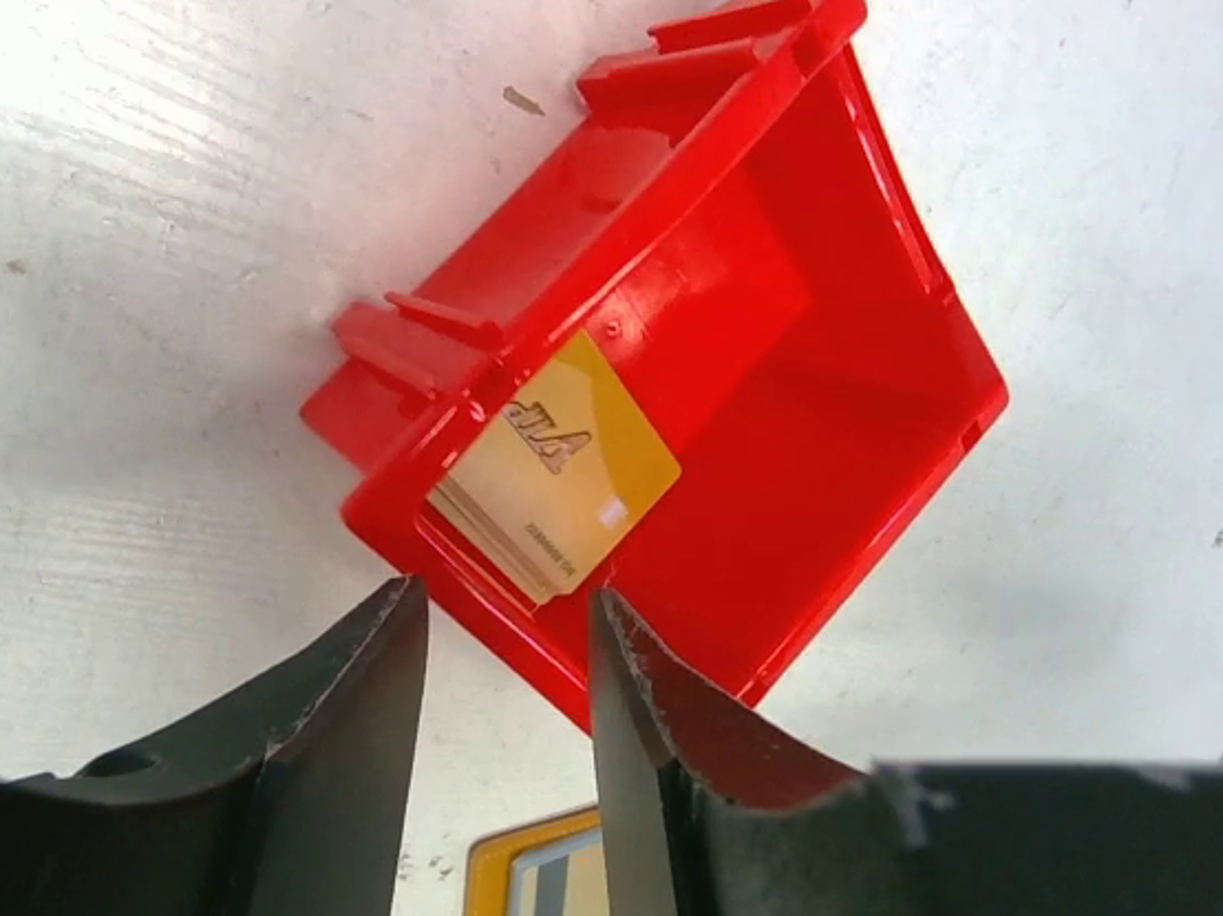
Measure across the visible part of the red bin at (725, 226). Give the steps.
Actual size ≈ 13.1 cm
Edge pixels: (528, 178), (891, 541)
Apparent size = √((891 - 528)² + (541 - 178)²) = 513 px
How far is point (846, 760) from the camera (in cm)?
38.9
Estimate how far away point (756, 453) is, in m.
0.259
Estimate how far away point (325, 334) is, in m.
0.213
